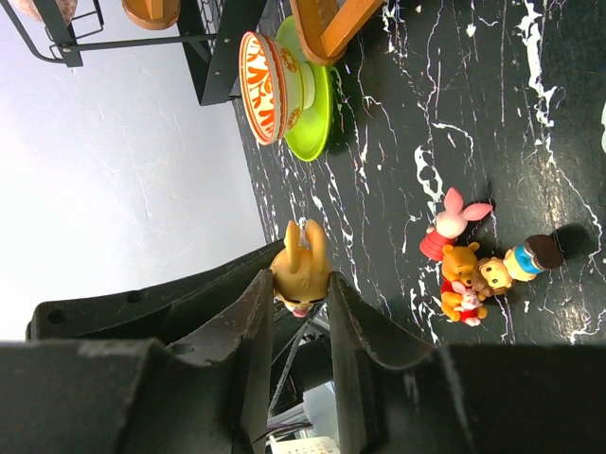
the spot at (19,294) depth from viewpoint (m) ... 0.658
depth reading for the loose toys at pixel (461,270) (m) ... 0.237
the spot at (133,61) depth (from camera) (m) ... 0.714
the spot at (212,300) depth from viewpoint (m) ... 0.175
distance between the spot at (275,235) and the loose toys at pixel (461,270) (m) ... 0.496
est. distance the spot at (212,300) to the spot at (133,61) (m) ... 0.714
